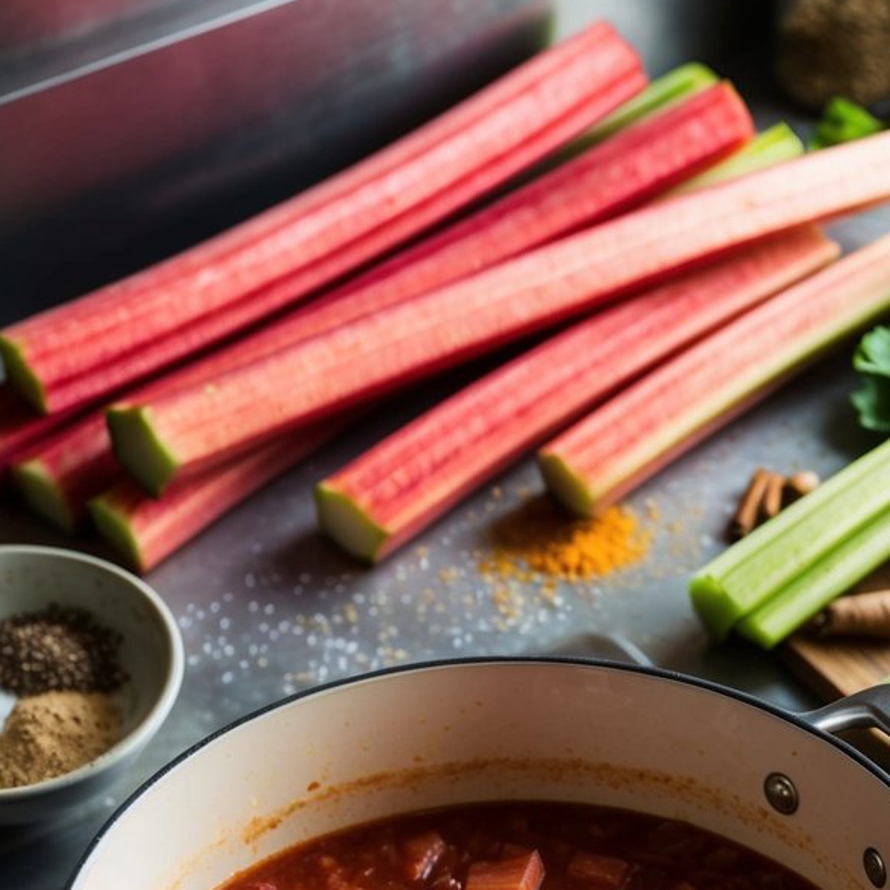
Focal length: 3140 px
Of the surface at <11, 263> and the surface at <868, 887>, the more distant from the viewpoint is the surface at <11, 263>.
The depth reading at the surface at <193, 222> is 119.4 cm.
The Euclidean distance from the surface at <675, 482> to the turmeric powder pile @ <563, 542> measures 5.4 cm.
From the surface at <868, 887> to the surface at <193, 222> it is 45.5 cm.
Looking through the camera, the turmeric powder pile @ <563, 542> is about 111.3 cm away.
